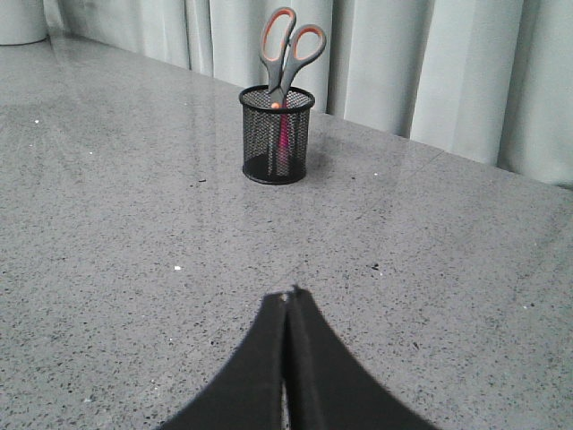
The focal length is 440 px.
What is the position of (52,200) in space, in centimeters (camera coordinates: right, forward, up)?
(-25.4, 47.3, 0.6)

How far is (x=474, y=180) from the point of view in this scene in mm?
564

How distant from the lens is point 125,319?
337mm

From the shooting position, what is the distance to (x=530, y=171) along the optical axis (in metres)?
0.62

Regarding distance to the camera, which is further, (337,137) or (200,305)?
(337,137)

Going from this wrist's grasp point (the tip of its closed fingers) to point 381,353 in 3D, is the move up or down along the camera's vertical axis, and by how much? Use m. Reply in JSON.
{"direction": "down", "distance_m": 0.076}

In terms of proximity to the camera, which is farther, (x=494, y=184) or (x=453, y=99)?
(x=453, y=99)

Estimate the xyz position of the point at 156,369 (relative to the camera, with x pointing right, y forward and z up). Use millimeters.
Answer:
(-91, 301, -112)

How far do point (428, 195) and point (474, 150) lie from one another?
14.4 cm

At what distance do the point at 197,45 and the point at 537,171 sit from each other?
65.0 centimetres

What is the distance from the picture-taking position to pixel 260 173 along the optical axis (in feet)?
1.74

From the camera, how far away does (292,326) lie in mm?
92

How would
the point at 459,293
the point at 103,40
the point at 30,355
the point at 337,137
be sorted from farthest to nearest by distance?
the point at 103,40 → the point at 337,137 → the point at 459,293 → the point at 30,355

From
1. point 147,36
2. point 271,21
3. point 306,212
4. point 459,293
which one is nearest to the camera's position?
point 459,293

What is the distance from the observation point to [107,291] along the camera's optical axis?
1.183 feet

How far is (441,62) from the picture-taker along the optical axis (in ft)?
1.96

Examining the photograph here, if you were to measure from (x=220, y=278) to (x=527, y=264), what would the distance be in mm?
291

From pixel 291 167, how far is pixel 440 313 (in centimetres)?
24.9

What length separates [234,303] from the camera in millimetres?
358

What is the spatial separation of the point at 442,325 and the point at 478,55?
0.38 m

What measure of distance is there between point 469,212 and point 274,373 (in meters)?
0.47

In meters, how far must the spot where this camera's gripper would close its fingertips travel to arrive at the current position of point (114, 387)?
0.22

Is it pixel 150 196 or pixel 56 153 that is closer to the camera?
pixel 150 196

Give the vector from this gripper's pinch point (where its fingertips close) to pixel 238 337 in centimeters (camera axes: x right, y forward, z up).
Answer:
(-3.9, 21.2, -6.6)

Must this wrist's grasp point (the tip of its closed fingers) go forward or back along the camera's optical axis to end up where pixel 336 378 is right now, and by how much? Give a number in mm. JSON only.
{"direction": "back", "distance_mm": 44}

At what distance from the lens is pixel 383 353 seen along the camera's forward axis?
0.32 m

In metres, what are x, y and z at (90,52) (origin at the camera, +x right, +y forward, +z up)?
(-0.454, 1.009, 0.350)
